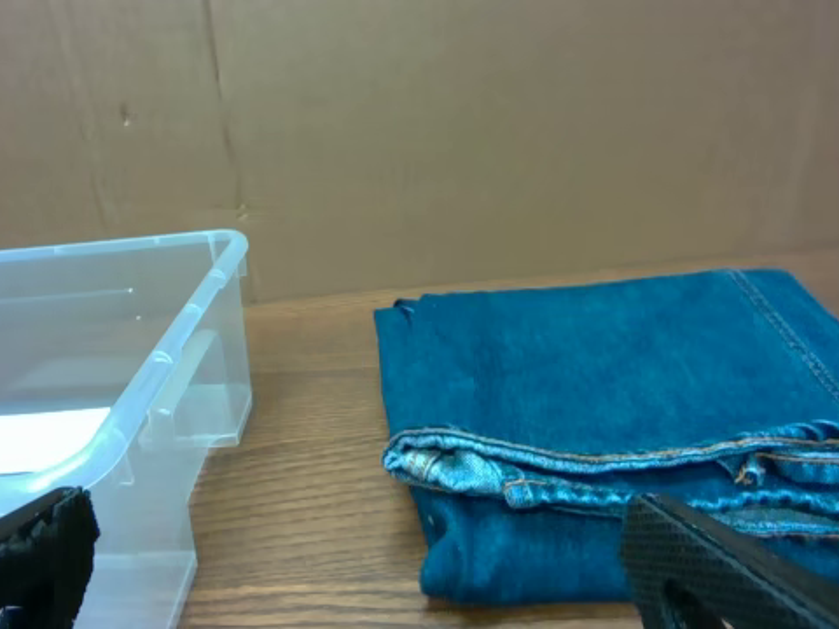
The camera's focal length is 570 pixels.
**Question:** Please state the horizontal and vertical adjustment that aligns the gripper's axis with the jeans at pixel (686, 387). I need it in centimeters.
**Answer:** The gripper should go 19.3 centimeters to the right and 10.7 centimeters down.

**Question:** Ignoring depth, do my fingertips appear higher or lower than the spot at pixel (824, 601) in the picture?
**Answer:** The fingertips are higher in the picture.

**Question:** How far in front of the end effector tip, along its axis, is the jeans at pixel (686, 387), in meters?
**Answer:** 0.214 meters from the fingertips.

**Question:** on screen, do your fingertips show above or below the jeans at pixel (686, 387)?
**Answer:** In the image, the fingertips are below the jeans at pixel (686, 387).

